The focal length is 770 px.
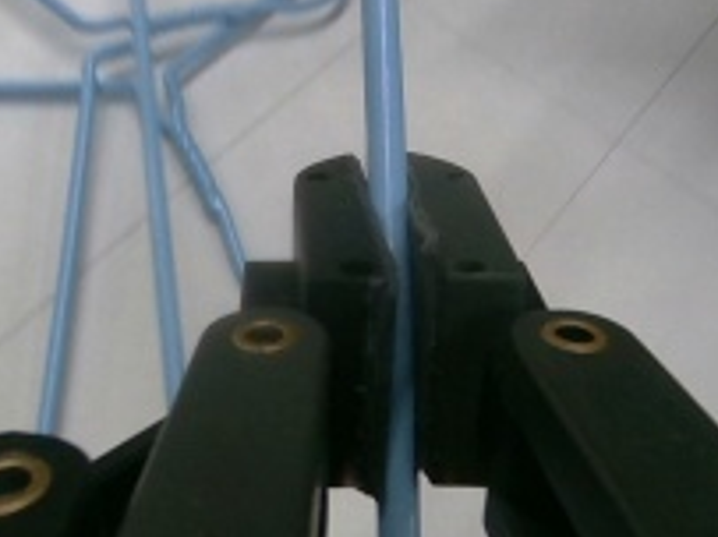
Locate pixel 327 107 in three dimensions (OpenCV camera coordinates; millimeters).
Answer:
(-11, -53, 253)

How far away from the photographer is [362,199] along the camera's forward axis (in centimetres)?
10.3

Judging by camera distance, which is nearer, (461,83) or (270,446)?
(270,446)

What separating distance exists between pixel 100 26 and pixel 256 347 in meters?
0.21

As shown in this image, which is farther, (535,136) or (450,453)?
(535,136)

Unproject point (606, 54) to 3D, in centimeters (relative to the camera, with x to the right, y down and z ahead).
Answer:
(9.0, -7.8, 28.5)

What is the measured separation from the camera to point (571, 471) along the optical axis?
66mm

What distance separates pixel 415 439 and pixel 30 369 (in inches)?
5.39

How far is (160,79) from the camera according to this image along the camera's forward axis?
0.811ft

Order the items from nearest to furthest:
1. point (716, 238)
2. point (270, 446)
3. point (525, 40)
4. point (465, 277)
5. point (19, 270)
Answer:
point (270, 446)
point (465, 277)
point (19, 270)
point (716, 238)
point (525, 40)

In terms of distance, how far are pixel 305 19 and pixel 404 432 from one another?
209 mm

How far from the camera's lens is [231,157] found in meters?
0.24

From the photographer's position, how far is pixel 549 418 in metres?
0.07

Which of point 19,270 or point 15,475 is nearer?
point 15,475

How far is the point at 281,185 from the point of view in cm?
23.5

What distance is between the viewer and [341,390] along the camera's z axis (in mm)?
88

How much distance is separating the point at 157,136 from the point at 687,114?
0.18 m

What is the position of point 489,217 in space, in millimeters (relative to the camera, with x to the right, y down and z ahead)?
(16, -6, 98)

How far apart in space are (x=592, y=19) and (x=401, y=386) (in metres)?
0.24

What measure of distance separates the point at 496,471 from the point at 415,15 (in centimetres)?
22.6

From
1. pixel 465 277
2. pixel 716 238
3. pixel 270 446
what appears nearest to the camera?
pixel 270 446

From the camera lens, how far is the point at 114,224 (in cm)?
21.9

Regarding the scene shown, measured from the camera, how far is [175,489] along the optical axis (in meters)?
0.06
